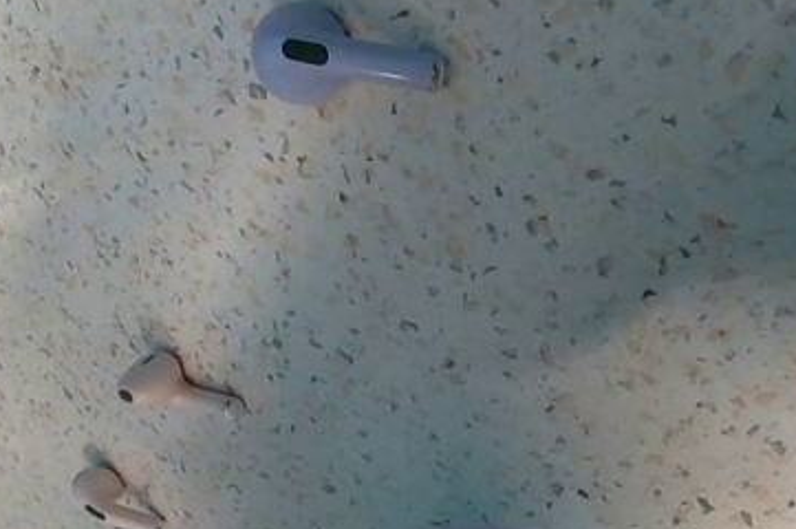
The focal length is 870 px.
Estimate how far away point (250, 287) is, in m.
0.190
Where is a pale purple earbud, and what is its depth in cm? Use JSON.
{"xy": [307, 54], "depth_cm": 13.0}
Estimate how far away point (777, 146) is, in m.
0.112
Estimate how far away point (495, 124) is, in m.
0.134
